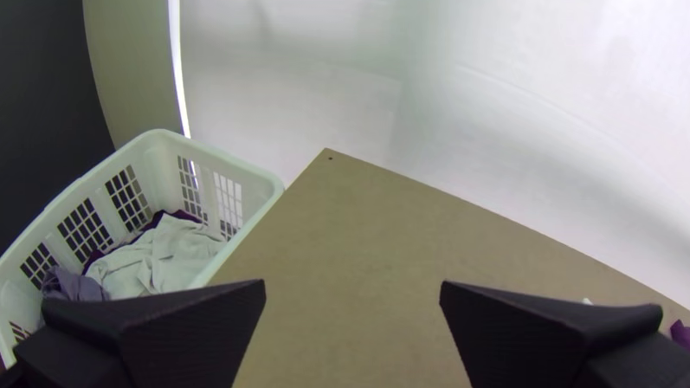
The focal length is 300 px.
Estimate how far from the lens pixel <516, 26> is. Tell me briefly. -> The z-distance from the camera to pixel <516, 26> is 33.5 centimeters.
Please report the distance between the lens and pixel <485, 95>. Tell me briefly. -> Pixel <485, 95> sits 42.4 centimeters from the camera.
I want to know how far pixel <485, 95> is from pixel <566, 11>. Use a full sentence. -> Measured point to point, pixel <485, 95> and pixel <566, 11> are 20.5 centimeters apart.
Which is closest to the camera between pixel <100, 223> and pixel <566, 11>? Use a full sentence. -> Between pixel <566, 11> and pixel <100, 223>, the nearer to the camera turns out to be pixel <566, 11>.
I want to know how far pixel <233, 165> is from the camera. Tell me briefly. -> By my estimate, pixel <233, 165> is 50.9 centimeters from the camera.
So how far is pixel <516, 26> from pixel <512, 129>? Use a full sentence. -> The direct distance between pixel <516, 26> and pixel <512, 129> works out to 17.6 centimeters.
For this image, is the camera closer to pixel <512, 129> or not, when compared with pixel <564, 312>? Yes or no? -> No.
